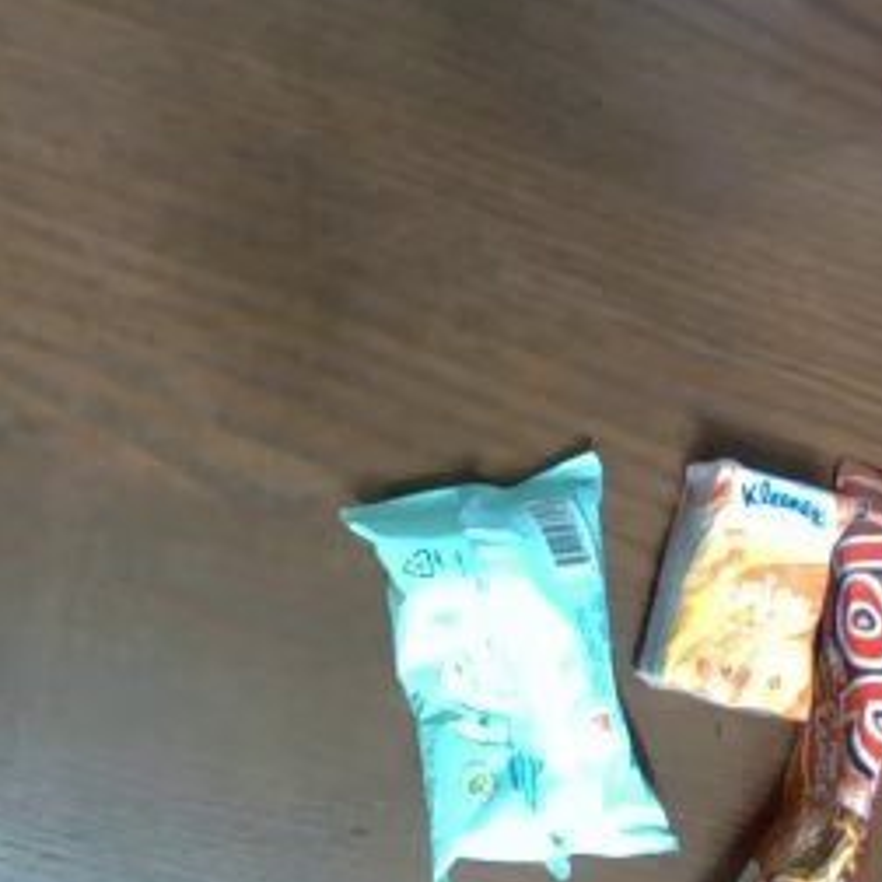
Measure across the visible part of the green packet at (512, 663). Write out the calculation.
Actual size ≈ 12.0 cm
Edges: (471, 487), (562, 875)
Size in the image = √((562 − 471)² + (875 − 487)²) = 399 px
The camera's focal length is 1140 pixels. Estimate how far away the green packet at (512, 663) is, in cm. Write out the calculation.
Depth = focal length × actual size / size in the image = 1140 × 12.0 / 399 = 34.3 cm
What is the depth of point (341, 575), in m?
0.36
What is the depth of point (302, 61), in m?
0.37
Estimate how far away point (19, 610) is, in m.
0.34
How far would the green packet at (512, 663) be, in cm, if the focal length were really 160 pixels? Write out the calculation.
Depth = focal length × actual size / size in the image = 160 × 12.0 / 399 = 4.8 cm
